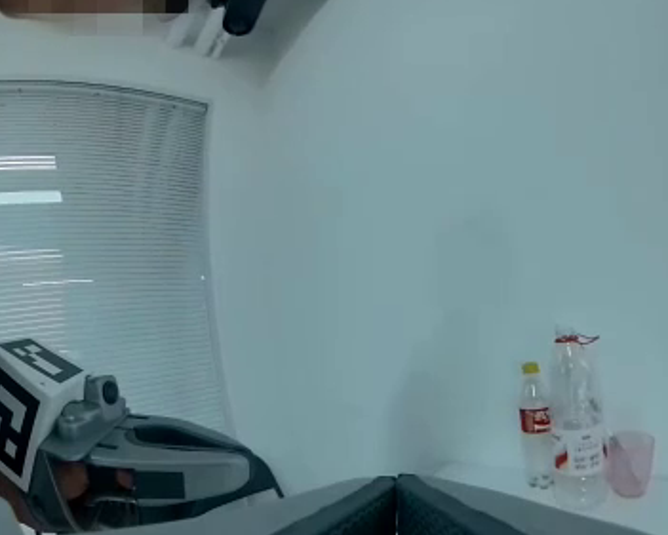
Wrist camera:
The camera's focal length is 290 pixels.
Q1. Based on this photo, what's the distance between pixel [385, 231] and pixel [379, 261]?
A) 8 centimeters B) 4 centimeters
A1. A)

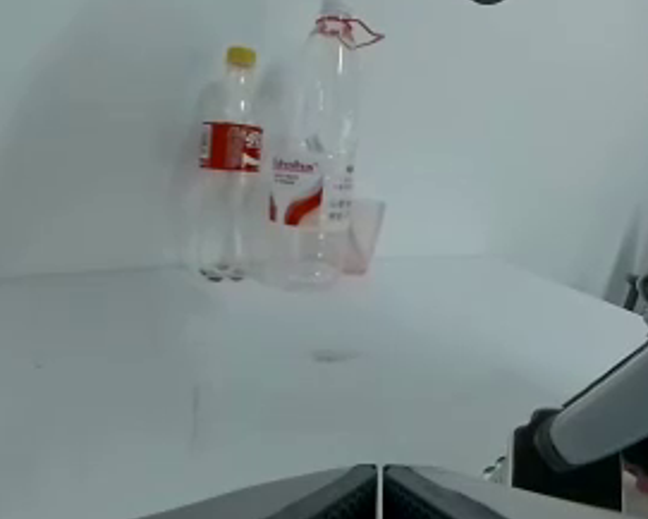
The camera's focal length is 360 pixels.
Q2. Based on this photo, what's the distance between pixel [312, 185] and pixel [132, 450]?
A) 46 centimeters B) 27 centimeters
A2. B)

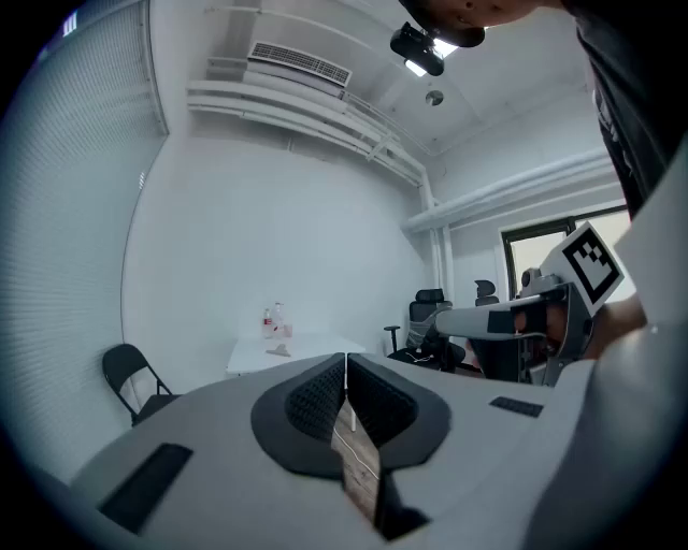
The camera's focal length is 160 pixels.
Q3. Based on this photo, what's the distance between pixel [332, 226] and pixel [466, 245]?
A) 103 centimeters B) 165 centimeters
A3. B)

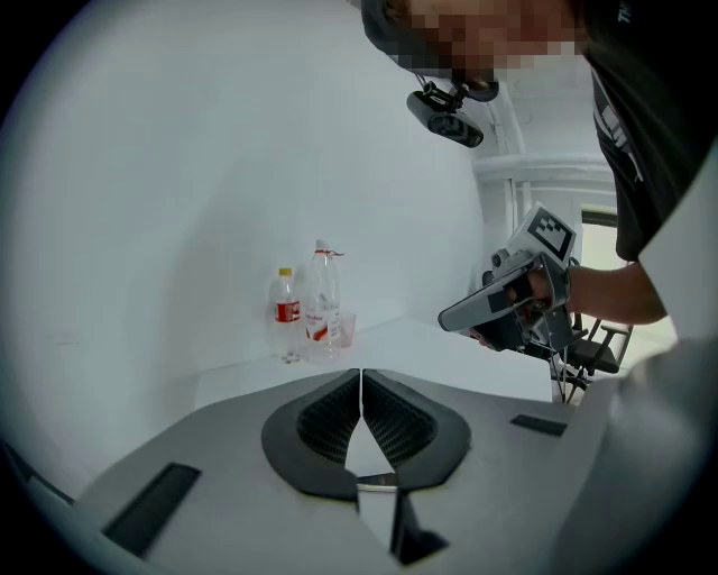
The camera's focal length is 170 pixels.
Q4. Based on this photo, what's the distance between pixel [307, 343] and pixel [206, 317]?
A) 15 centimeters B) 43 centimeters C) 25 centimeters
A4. C)

